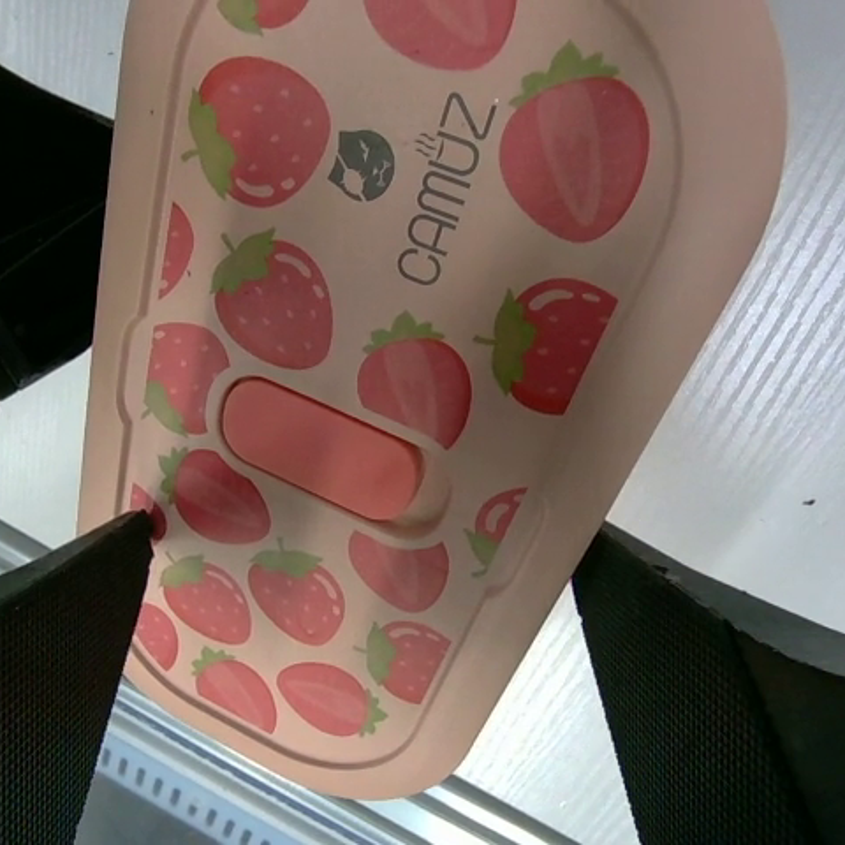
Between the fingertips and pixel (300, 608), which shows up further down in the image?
Pixel (300, 608)
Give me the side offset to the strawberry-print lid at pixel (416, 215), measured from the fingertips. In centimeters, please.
1.0 cm right
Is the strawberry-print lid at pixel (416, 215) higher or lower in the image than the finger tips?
Higher
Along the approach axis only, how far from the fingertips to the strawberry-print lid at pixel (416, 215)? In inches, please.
About 0.3 in
